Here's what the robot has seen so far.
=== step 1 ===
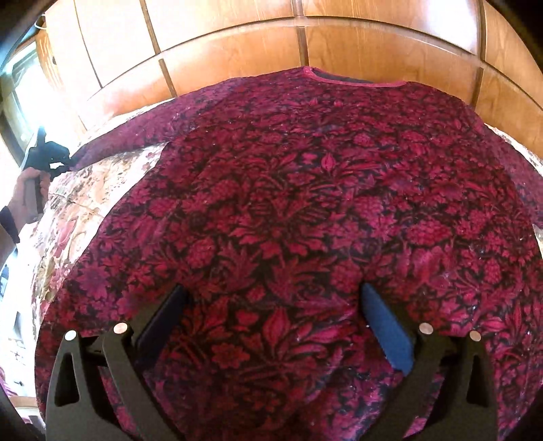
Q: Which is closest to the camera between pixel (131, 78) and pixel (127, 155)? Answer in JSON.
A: {"value": "pixel (127, 155)"}
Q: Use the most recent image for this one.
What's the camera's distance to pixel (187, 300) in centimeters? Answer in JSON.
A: {"value_cm": 10.0}
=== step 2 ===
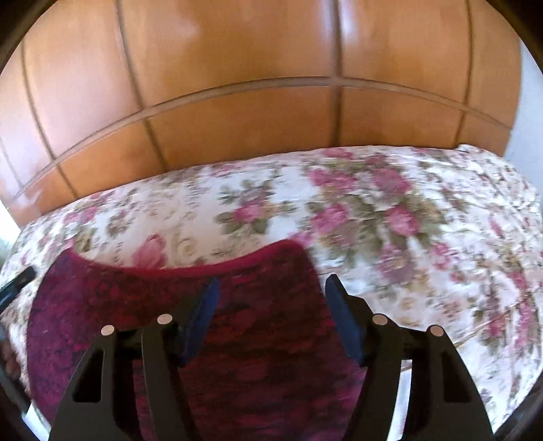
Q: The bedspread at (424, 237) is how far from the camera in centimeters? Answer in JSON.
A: {"value_cm": 22.8}
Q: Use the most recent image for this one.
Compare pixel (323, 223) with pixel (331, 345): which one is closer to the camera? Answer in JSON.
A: {"value": "pixel (331, 345)"}
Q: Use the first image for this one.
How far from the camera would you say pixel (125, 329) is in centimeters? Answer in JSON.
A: {"value_cm": 5.9}
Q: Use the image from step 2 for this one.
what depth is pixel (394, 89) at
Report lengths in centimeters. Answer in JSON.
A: {"value_cm": 31.7}
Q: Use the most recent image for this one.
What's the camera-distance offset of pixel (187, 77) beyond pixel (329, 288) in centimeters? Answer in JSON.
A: {"value_cm": 18.9}
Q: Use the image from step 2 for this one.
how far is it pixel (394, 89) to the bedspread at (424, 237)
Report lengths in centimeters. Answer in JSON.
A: {"value_cm": 32.8}
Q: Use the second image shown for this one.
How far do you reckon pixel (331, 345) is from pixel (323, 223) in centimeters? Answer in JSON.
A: {"value_cm": 15.4}
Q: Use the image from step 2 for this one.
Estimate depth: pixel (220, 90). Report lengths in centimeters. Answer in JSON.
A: {"value_cm": 32.6}
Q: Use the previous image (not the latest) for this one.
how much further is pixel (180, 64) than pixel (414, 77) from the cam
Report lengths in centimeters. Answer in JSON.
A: {"value_cm": 12.8}
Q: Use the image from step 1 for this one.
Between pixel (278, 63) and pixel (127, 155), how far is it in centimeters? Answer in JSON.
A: {"value_cm": 35.0}
